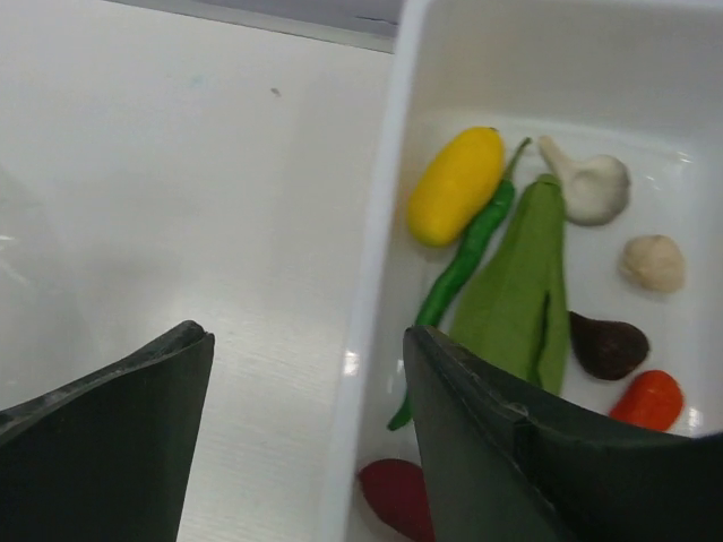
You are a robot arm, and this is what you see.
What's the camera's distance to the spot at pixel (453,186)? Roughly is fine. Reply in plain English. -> The spot at pixel (453,186) is at a depth of 40 cm.
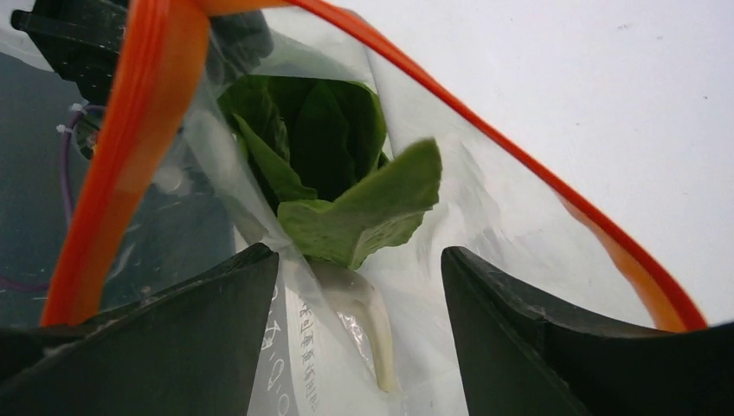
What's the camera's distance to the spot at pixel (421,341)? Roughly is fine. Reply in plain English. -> The spot at pixel (421,341) is at a depth of 31 cm.
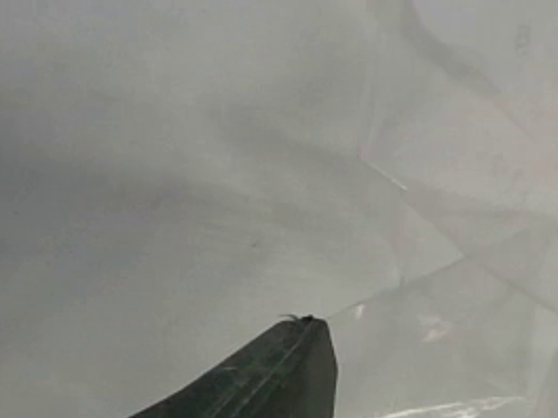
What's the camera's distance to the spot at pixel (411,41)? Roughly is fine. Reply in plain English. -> The spot at pixel (411,41) is at a depth of 20 cm.
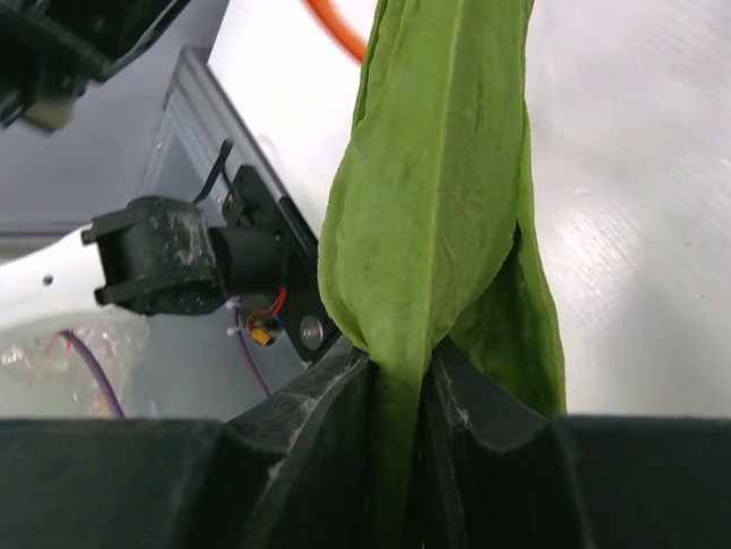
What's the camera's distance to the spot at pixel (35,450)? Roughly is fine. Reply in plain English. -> The spot at pixel (35,450) is at a depth of 3 cm.
